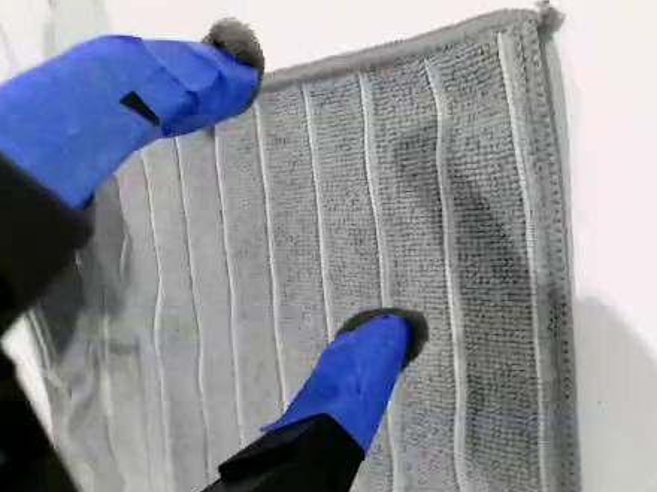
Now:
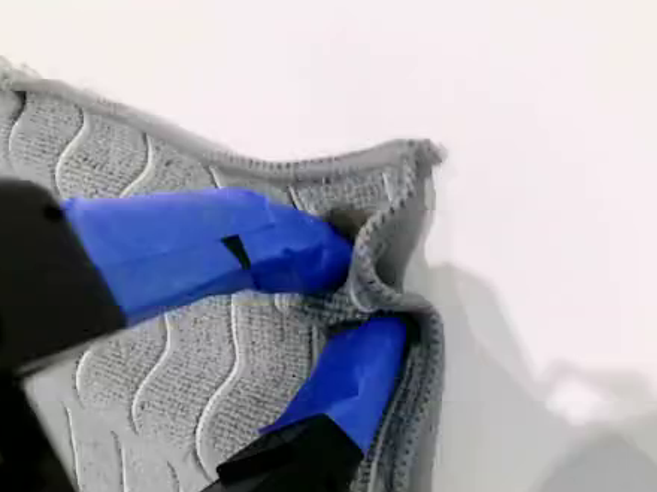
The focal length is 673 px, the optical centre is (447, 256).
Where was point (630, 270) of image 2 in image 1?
out of view
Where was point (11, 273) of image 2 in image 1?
on the gripper
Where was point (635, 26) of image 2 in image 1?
out of view
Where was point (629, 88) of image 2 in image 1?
out of view
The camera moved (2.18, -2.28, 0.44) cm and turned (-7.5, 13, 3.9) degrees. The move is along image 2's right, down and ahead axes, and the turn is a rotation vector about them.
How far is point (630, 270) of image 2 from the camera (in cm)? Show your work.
Match in image 1: out of view, so can't triangulate
Estimated depth ≈ 12.5 cm
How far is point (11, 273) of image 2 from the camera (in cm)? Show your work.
Match in image 1: it moves with the camera, so can't triangulate
Estimated depth ≈ 6.9 cm
